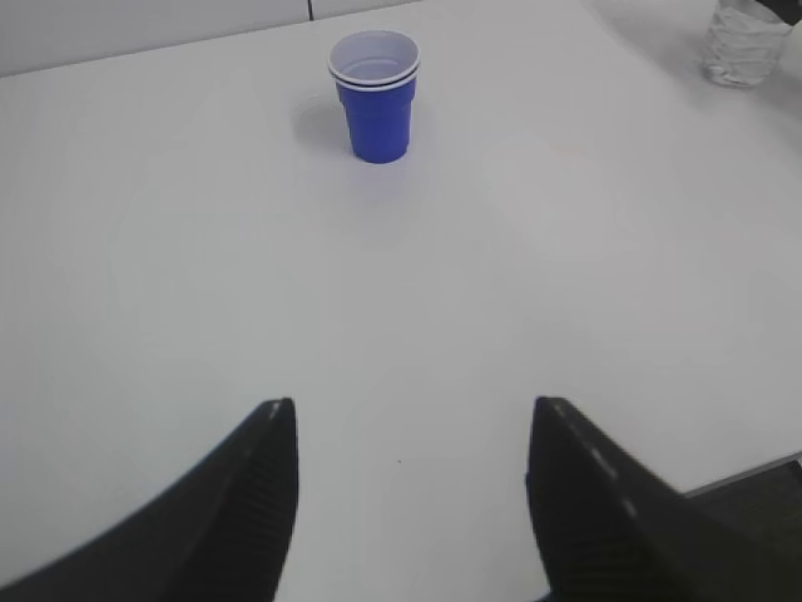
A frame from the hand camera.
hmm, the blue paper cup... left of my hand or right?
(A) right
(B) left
B
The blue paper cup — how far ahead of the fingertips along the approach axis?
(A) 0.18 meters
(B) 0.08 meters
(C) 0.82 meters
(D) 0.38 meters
D
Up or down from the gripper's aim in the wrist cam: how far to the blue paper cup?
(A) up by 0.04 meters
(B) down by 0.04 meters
A
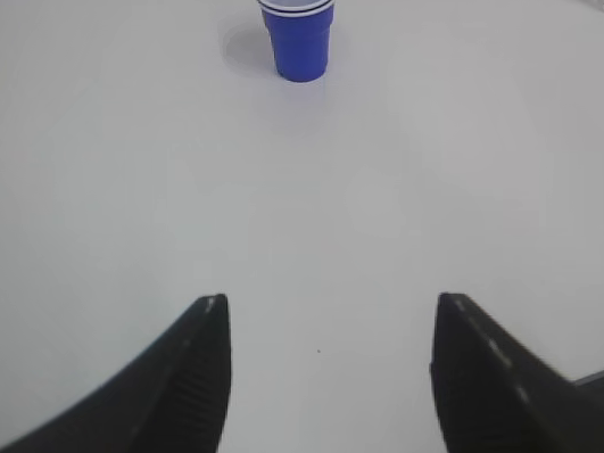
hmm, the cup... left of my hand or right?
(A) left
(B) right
A
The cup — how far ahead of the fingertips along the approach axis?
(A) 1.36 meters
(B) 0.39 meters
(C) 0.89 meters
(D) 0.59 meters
B
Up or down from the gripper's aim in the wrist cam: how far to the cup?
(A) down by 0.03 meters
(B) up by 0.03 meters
B
